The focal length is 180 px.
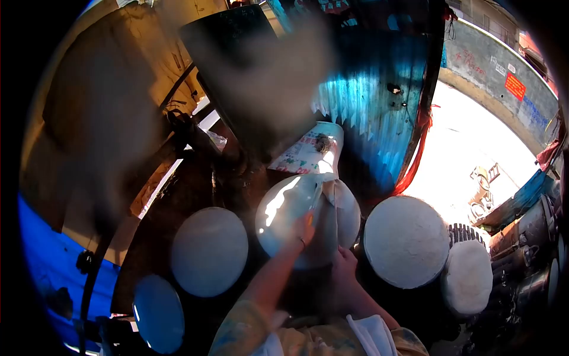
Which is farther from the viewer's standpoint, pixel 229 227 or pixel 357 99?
pixel 357 99

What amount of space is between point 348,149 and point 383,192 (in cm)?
49.1

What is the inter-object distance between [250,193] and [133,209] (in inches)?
24.03

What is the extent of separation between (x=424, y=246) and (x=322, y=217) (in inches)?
15.29

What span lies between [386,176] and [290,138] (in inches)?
30.13

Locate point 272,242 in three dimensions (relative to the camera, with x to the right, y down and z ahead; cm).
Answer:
(-8.4, 18.2, 60.5)

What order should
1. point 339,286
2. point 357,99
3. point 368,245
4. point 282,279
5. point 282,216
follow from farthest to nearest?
point 357,99, point 282,216, point 368,245, point 339,286, point 282,279

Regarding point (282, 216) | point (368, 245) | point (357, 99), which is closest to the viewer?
point (368, 245)

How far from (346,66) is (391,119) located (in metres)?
0.376

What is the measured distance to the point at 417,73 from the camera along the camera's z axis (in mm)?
592

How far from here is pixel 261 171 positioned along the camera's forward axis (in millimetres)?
877

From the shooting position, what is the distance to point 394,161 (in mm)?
1093

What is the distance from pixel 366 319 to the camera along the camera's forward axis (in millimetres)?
299

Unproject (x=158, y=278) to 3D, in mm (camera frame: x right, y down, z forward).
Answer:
(-578, 371, 530)

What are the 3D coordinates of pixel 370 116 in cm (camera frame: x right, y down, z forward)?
(42.1, -42.0, 93.3)

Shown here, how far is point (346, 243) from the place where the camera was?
557mm

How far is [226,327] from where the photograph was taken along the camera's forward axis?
215 mm

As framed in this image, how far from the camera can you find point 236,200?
95.6 cm

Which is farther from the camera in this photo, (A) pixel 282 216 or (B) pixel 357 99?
(B) pixel 357 99

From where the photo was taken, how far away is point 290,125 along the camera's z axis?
983mm

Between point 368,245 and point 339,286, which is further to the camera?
point 368,245

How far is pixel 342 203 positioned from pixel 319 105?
0.713 meters

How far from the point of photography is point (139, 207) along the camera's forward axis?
2.007 feet
